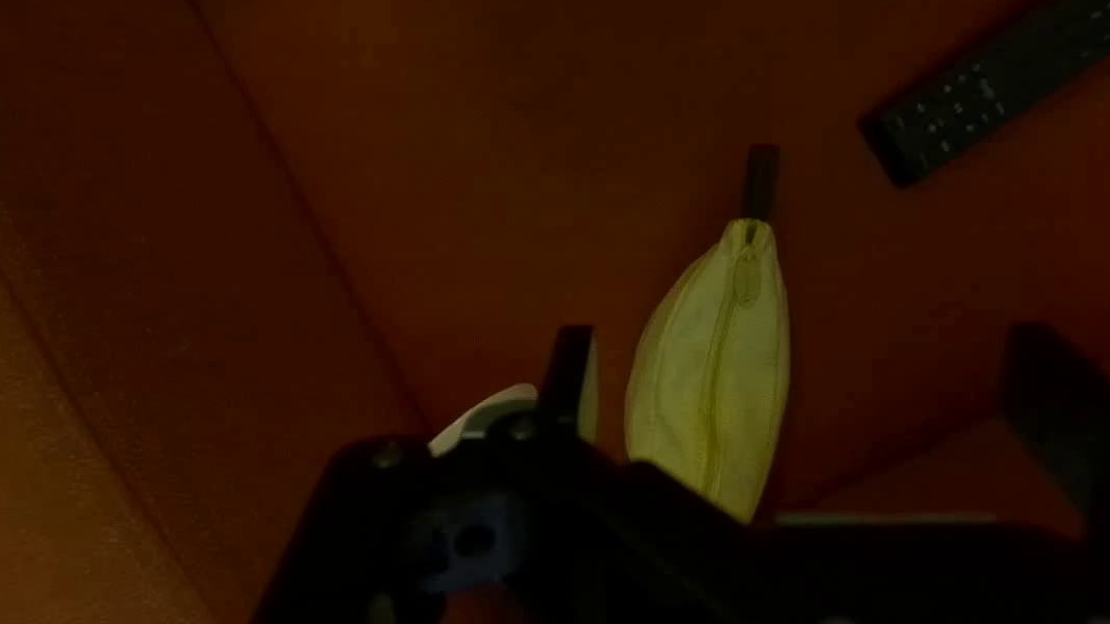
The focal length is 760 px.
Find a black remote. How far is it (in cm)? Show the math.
Location: (1105, 8)
Edge pixels: (1010, 25), (1054, 91)
Size in the image = sqrt((1054 - 1010)**2 + (91 - 25)**2) = 79 px
True size ~ 4.3 cm
Depth = focal length * true size / size in the image = 760 * 4.3 / 79 = 41.4 cm
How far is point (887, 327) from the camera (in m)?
0.444
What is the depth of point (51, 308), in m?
0.258
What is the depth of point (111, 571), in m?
0.256
